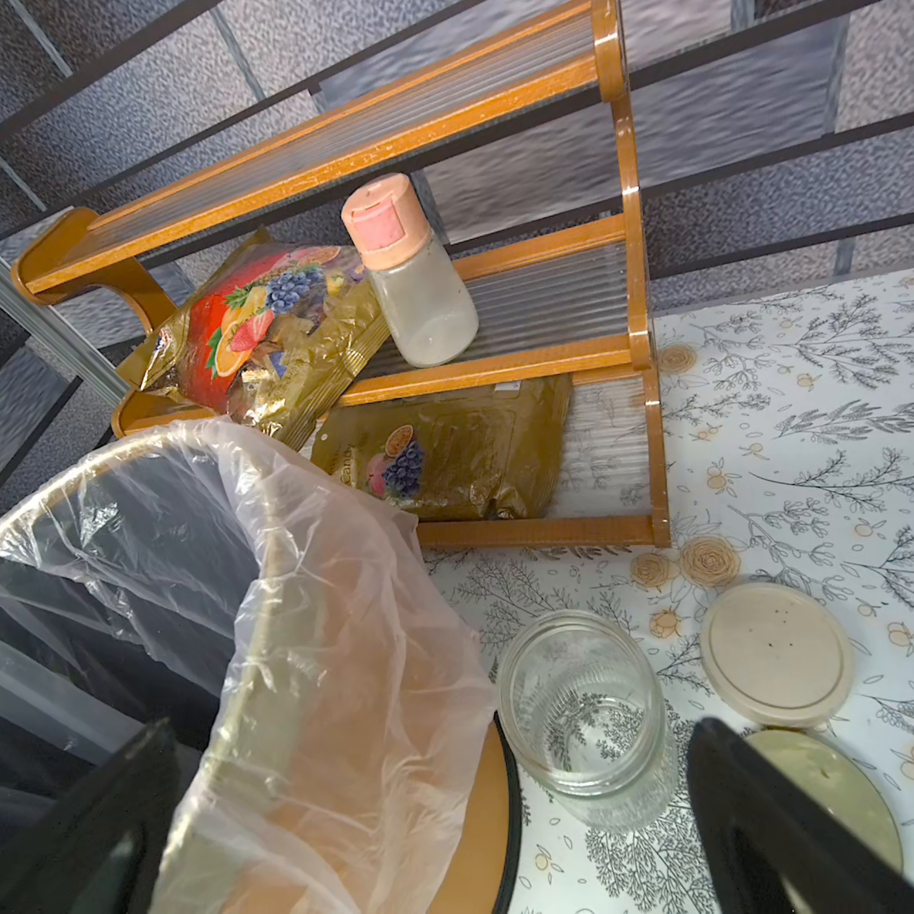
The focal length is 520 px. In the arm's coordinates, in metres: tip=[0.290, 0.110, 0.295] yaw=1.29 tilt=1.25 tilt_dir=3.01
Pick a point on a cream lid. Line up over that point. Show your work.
Cream lid: at (776, 645)
Where the gripper would land: (628, 908)
Gap right in the picture ~ 0.118 m
Gap up in the picture ~ 0.114 m
Picture right, in the arm's axes = (cos(yaw), sin(yaw)) = (cos(1.29), sin(1.29)) = (0.277, 0.961)
Picture up, in the arm's axes = (-sin(yaw), cos(yaw)) = (-0.961, 0.277)
Move = gap right * picture right + gap up * picture up = 0.118 * (0.277, 0.961) + 0.114 * (-0.961, 0.277) = (-0.077, 0.145) m
Goal = tip + move = (0.290, 0.110) + (-0.077, 0.145) = (0.213, 0.255) m
Length of the move = sqrt((-0.077)**2 + 0.145**2) = 0.164 m
Lined up to begin with (within 0.02 m)? 0.164 >= 0.02, so no
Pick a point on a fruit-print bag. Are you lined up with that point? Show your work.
Fruit-print bag: at (262, 349)
Where the gripper would land: (628, 908)
Gap right in the picture ~ -0.176 m
Gap up in the picture ~ 0.304 m
Picture right, in the arm's axes = (cos(yaw), sin(yaw)) = (cos(1.29), sin(1.29)) = (0.277, 0.961)
Picture up, in the arm's axes = (-sin(yaw), cos(yaw)) = (-0.961, 0.277)
Move = gap right * picture right + gap up * picture up = -0.176 * (0.277, 0.961) + 0.304 * (-0.961, 0.277) = (-0.341, -0.085) m
Goal = tip + move = (0.290, 0.110) + (-0.341, -0.085) = (-0.051, 0.025) m
Length of the move = sqrt((-0.341)**2 + (-0.085)**2) = 0.351 m
Lined up (within 0.02 m)? 0.351 >= 0.02, so no
